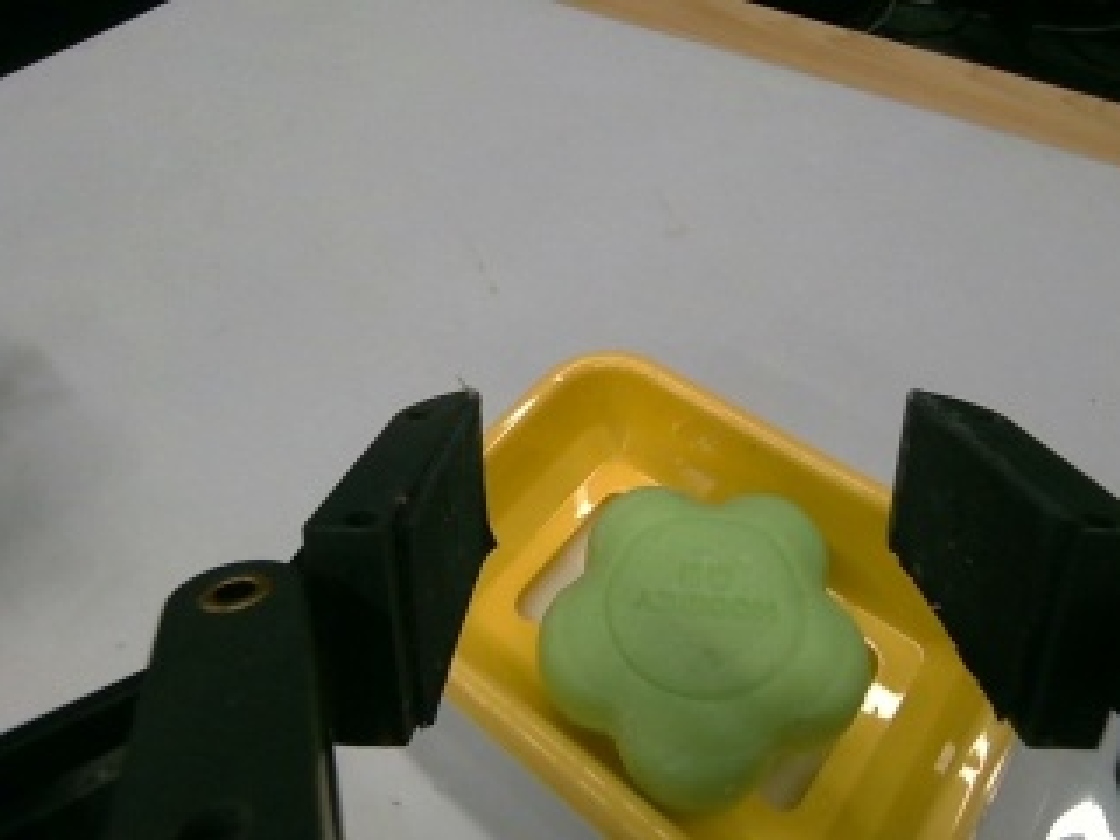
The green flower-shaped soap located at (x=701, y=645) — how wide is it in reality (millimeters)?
60

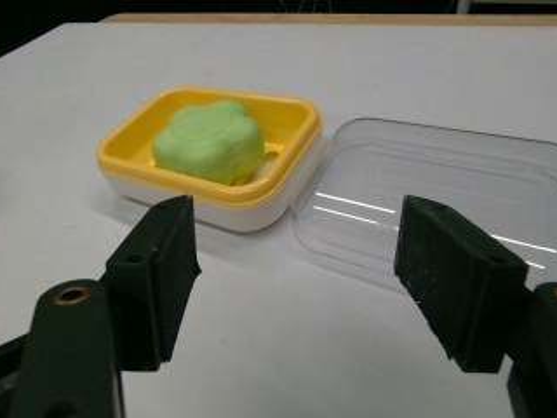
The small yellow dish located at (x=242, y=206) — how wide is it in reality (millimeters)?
137

